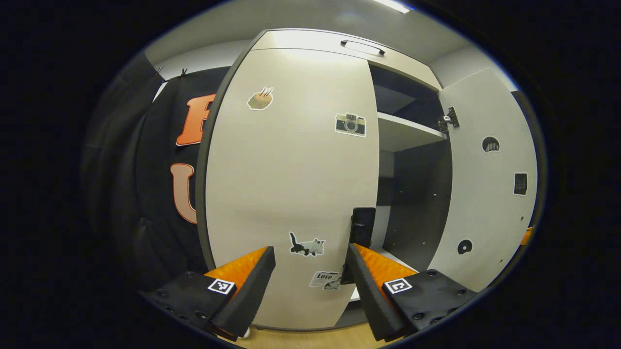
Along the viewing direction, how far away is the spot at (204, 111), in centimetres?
54.7 centimetres.
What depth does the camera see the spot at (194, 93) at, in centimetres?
54.2 centimetres.
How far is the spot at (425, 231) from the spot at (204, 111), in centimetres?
101.3 centimetres.
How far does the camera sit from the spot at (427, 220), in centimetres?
33.2 centimetres.
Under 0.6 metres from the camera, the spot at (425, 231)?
Yes.
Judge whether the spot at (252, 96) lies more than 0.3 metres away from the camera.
No.
